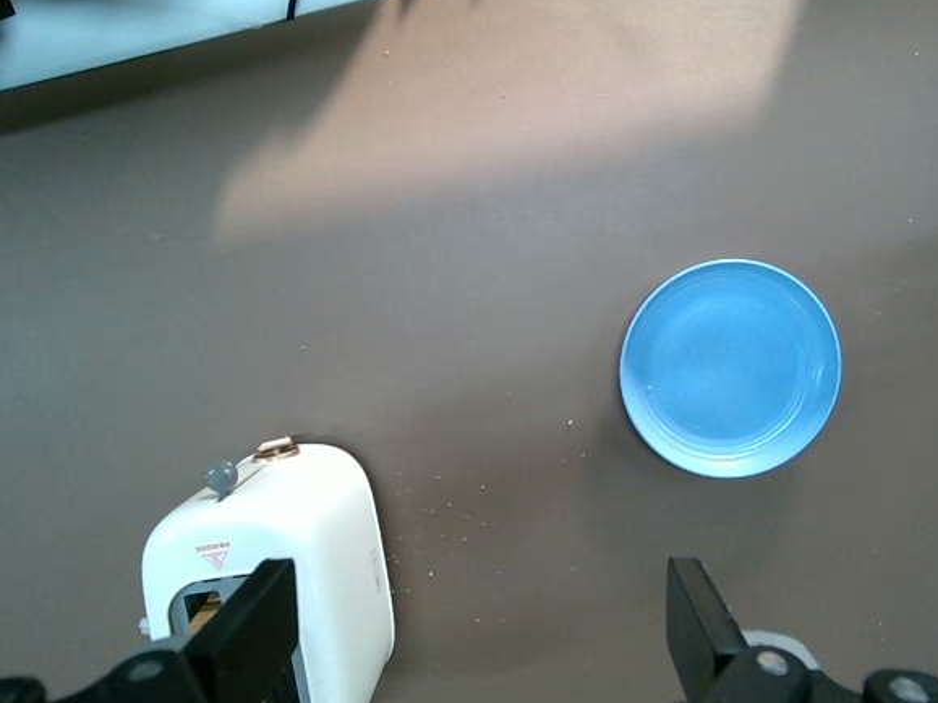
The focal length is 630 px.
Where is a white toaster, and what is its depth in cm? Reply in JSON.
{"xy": [297, 504], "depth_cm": 45.0}
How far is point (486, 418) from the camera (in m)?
0.588
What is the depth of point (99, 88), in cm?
56.7
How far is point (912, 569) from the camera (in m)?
0.600
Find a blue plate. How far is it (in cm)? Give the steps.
Position in the image: (729, 360)
Edge pixels: (621, 368), (839, 368)
Apparent size = 839 - 621 = 218 px
Actual size ≈ 19.5 cm
Distance = focal length · actual size / apparent size = 630 · 19.5 / 218 = 56.4 cm
